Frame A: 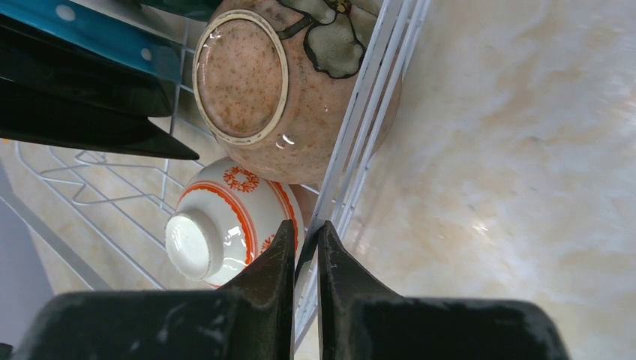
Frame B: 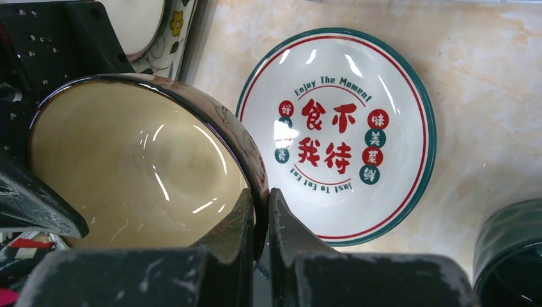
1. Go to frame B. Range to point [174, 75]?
368 millimetres
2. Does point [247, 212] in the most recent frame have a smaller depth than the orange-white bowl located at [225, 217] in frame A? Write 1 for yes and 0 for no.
1
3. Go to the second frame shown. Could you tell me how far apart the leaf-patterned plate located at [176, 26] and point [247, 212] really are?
347 millimetres
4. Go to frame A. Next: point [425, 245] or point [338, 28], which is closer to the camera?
Point [338, 28]
